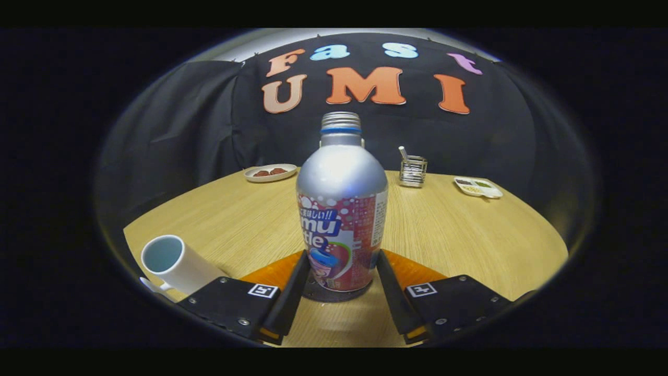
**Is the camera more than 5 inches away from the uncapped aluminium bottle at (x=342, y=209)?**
Nope

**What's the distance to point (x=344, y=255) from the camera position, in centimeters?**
11.2 centimeters, roughly.

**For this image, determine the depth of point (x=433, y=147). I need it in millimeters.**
About 656 millimeters from the camera.

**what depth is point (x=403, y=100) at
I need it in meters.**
Maybe 0.617 meters.

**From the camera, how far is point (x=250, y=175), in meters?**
Roughly 0.620 meters from the viewpoint.

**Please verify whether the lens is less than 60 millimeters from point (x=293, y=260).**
Nope

